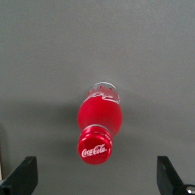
Figure out the distance from the fingertips to the coke bottle near x=99, y=122. The coke bottle near x=99, y=122 lies roughly 0.035 m from the fingertips.
